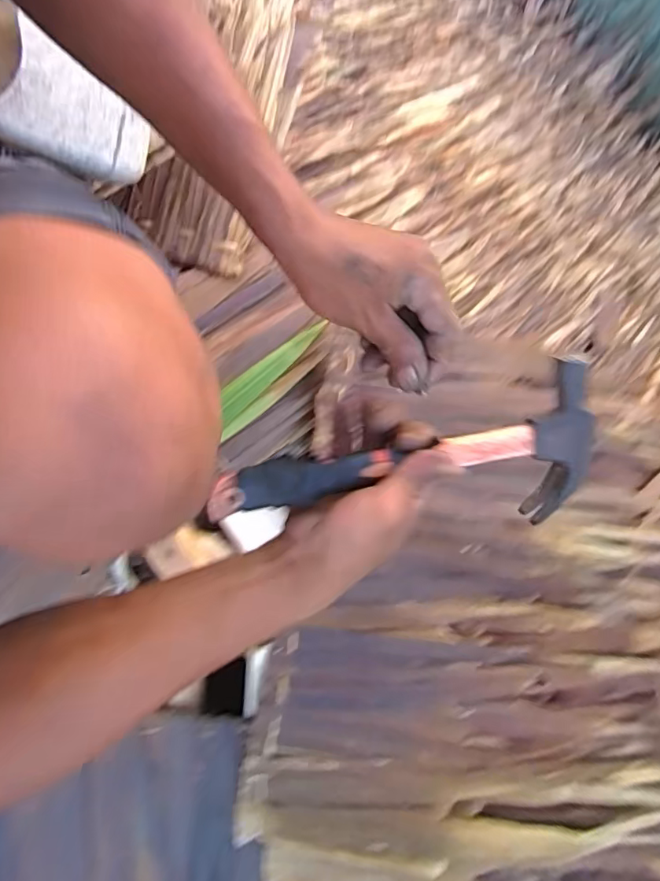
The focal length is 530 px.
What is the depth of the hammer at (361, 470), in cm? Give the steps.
Opposite edges: (204, 514), (587, 381)
Actual span across the view: about 26.8 cm
Span in pixels = sqrt((587 - 204)^2 + (514 - 381)^2) = 405 px
Depth = focal length * actual span / span in pixels = 530 * 26.8 / 405 = 35.1 cm
